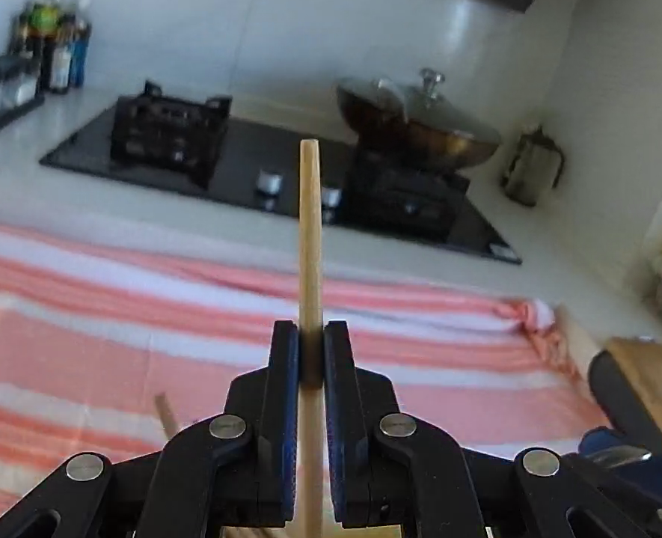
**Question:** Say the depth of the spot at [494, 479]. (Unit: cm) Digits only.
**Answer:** 6.8

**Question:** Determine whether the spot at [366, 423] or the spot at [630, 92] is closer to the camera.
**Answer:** spot at [366, 423]

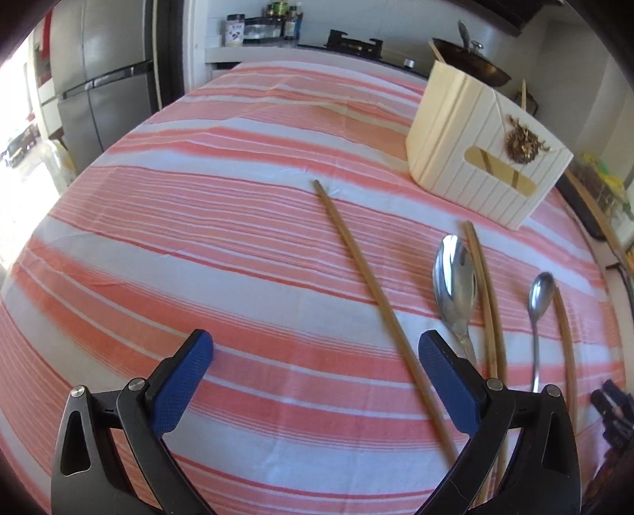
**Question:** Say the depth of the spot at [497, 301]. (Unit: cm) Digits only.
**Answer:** 15.1

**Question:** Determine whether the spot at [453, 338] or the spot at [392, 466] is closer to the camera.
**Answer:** spot at [392, 466]

